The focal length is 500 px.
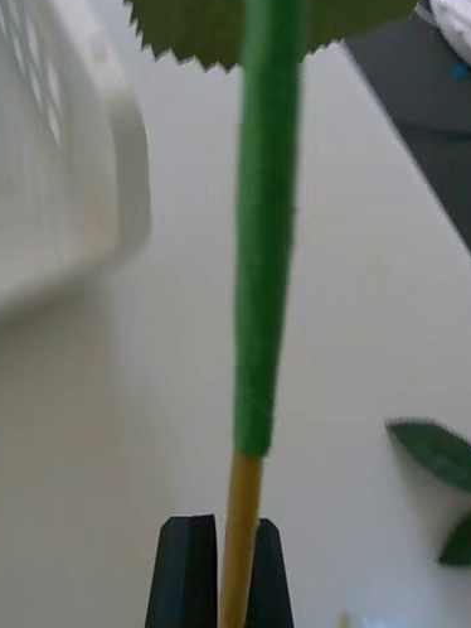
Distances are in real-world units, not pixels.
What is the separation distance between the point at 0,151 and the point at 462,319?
1.097 feet

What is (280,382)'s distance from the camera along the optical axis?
32.3 centimetres

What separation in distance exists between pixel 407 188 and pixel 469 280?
0.272ft

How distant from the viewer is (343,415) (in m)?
0.330

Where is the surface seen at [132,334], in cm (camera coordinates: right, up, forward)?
(-6.3, -1.2, 30.4)

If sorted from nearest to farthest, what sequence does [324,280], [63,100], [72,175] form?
[63,100] → [72,175] → [324,280]

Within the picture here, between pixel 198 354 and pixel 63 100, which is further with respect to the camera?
pixel 198 354

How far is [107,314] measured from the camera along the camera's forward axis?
0.992ft

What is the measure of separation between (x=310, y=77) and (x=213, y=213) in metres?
0.140

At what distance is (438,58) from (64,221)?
132.1 centimetres

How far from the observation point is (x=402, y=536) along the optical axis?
0.326 meters

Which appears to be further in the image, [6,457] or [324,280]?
[324,280]

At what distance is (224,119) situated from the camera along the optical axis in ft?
1.129

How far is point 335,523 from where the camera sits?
0.317 m

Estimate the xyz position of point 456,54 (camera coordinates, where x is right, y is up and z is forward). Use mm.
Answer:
(585, 687, 1274)

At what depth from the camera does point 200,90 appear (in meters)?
0.343

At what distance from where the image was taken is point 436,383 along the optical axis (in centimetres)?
35.1

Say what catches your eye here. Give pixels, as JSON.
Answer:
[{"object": "flower stem", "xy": [265, 197]}]
